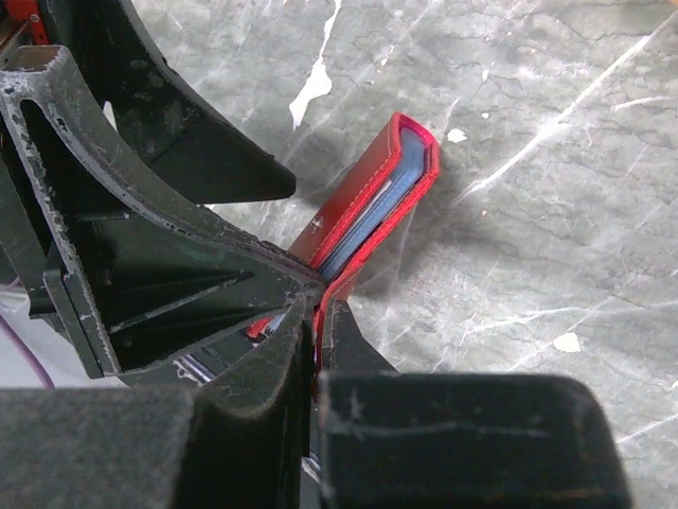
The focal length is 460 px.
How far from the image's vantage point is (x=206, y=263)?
15.1 cm

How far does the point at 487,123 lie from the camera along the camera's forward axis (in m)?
0.21

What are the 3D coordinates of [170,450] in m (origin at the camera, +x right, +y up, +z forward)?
(-0.011, -0.013, 0.031)

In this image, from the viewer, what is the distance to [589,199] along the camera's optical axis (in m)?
0.19

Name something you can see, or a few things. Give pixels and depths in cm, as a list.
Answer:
- folded holder (409, 142): 17.3 cm

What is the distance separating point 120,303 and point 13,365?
14.59 inches

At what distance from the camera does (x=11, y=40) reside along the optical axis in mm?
120

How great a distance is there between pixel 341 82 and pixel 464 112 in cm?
6.6

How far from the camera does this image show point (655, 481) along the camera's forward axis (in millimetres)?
197

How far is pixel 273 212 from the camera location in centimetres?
26.7

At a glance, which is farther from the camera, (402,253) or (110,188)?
(402,253)

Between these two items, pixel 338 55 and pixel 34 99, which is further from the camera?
pixel 338 55

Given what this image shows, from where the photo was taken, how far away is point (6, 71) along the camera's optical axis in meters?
0.09

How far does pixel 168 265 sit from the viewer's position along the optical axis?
0.15 meters

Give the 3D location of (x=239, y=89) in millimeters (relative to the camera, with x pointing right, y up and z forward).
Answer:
(-57, 95, 265)

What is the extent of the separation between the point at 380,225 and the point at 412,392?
0.14 meters

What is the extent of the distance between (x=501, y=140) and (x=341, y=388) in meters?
0.20

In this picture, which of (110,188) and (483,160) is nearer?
(110,188)
